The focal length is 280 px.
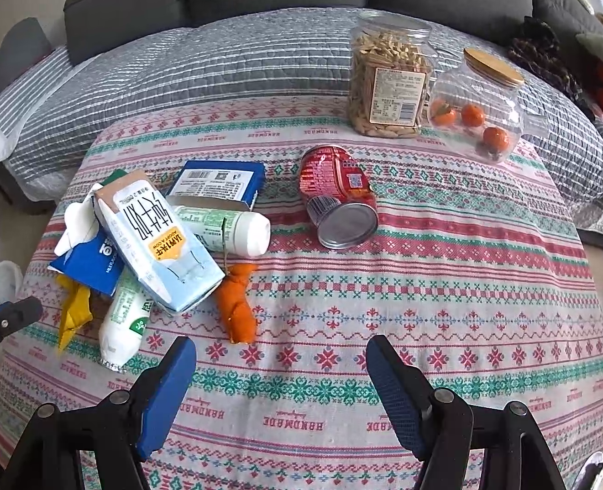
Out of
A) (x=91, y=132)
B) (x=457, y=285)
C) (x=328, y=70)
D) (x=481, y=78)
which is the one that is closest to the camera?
(x=457, y=285)

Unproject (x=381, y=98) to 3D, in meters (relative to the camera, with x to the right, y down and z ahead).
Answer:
(0.091, -0.164, 0.275)

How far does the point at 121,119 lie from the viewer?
41.8 cm

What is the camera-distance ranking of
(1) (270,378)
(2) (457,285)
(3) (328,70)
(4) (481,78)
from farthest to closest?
1. (3) (328,70)
2. (4) (481,78)
3. (2) (457,285)
4. (1) (270,378)

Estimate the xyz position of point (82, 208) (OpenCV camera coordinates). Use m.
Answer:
(-0.199, -0.039, 0.199)

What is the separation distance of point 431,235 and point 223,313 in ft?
0.627

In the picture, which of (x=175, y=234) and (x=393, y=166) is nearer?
(x=175, y=234)

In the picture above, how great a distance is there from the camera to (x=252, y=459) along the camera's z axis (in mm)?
149

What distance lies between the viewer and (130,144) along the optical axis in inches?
14.13

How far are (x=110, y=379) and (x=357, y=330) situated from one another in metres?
0.212

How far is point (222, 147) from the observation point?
328 millimetres

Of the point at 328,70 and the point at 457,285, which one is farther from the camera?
the point at 328,70

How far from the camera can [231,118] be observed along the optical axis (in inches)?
14.04

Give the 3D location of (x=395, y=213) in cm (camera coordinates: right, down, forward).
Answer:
(8.9, -3.0, 25.5)

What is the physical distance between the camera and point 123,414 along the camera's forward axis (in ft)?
0.190

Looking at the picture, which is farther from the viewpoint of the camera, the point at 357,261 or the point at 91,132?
the point at 91,132

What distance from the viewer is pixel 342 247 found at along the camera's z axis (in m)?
0.235

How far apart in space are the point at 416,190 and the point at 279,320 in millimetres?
189

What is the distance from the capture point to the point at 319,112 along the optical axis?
0.350 metres

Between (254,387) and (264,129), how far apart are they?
0.976ft

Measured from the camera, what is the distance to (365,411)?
0.165m

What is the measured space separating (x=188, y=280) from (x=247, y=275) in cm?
4.8

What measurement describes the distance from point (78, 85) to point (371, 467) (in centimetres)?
92.6
